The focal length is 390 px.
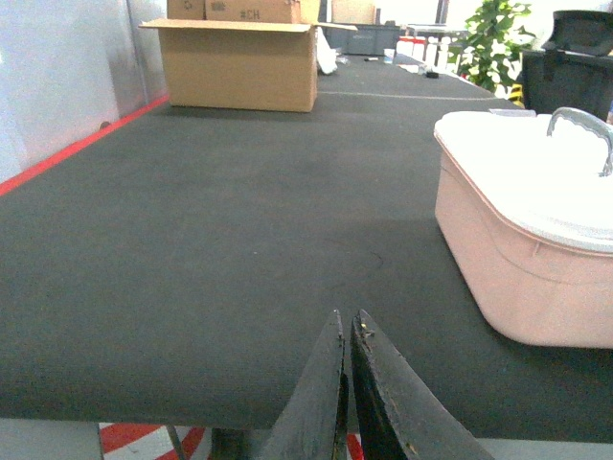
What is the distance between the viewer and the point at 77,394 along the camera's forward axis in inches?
13.62

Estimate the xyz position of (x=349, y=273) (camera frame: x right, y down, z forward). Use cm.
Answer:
(4.4, 4.3, 48.5)

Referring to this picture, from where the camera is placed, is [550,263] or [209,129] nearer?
[550,263]

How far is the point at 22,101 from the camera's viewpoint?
747 millimetres

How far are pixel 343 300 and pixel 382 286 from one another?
0.182 feet

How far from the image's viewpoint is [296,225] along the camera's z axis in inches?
23.18

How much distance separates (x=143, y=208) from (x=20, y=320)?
26.1cm

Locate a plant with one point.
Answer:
(492, 44)

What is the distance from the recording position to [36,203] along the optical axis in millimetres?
630

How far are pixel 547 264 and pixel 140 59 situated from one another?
50.95 inches

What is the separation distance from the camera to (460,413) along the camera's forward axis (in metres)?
0.338

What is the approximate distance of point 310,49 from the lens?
1105 millimetres

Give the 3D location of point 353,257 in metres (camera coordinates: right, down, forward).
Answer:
(0.054, 0.024, 0.518)

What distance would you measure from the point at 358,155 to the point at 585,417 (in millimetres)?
657

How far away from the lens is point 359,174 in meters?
0.778

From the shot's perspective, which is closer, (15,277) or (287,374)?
(287,374)

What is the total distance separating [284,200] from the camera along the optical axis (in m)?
0.664

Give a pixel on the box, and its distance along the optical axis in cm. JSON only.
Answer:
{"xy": [521, 259], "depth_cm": 32.8}

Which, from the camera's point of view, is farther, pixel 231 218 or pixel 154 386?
pixel 231 218
